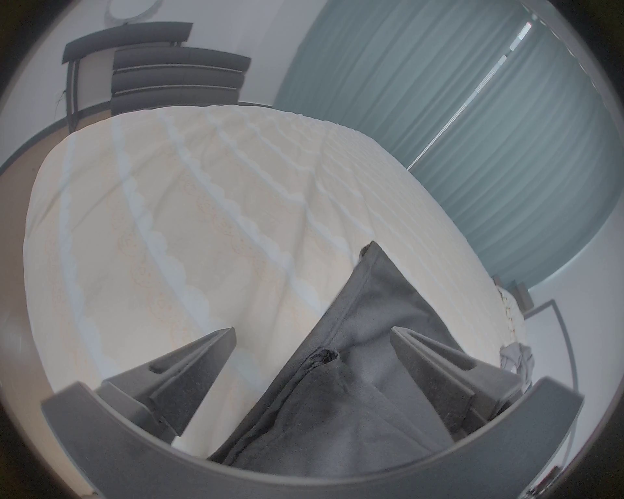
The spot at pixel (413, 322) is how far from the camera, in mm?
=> 181 mm
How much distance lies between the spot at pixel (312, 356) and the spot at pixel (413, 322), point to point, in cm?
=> 14.3 cm
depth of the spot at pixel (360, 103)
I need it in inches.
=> 46.6 in
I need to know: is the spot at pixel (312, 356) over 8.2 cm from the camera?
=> yes
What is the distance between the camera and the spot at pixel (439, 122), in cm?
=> 91.1 cm
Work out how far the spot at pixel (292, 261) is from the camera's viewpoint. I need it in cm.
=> 15.2 cm
